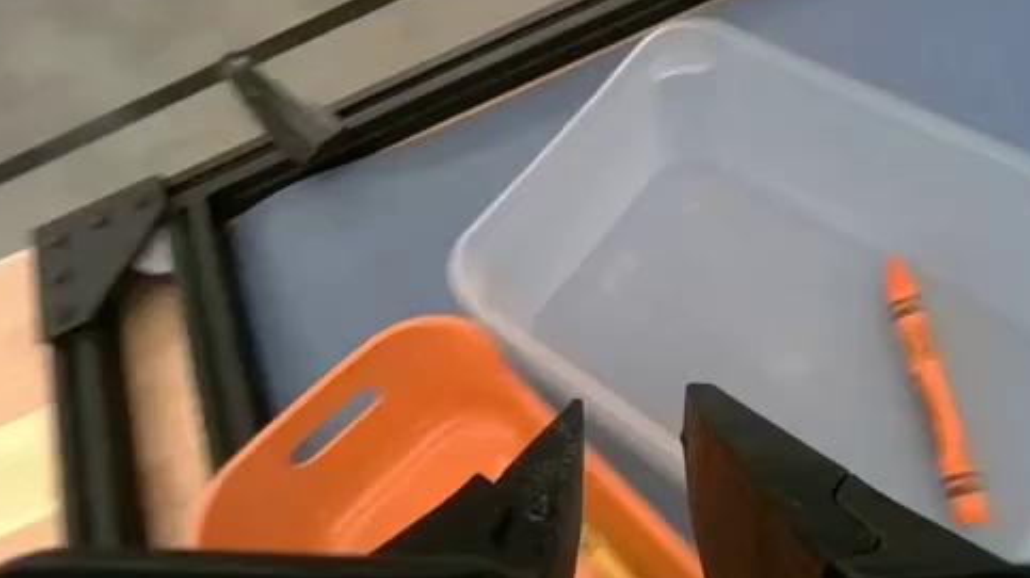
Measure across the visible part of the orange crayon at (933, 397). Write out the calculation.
Actual size ≈ 9.2 cm
Edges: (887, 260), (975, 523)
Size in the image = √((975 - 887)² + (523 - 260)²) = 277 px
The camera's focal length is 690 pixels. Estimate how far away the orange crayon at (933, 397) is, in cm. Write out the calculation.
Depth = focal length × actual size / size in the image = 690 × 9.2 / 277 = 22.9 cm
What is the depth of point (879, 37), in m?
0.30
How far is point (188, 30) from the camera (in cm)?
166.9
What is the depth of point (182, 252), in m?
0.29
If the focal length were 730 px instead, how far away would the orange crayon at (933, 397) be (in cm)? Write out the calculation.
Depth = focal length × actual size / size in the image = 730 × 9.2 / 277 = 24.2 cm
